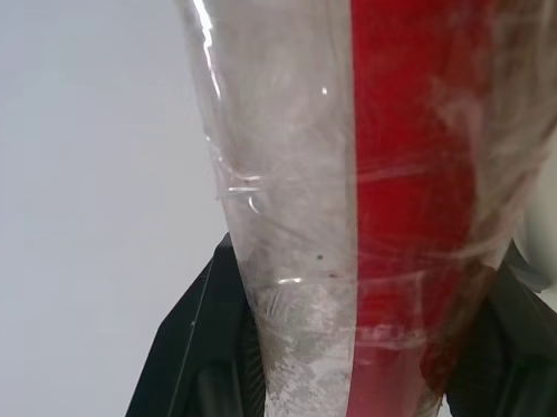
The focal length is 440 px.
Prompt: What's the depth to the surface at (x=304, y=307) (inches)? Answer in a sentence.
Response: I'd estimate 2.6 in.

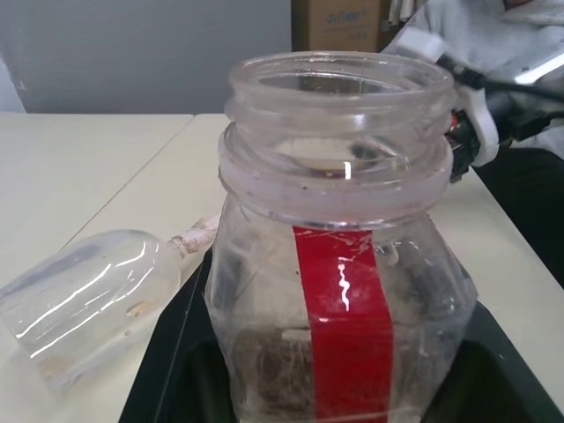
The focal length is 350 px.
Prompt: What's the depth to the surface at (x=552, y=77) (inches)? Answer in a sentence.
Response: I'd estimate 9.2 in.

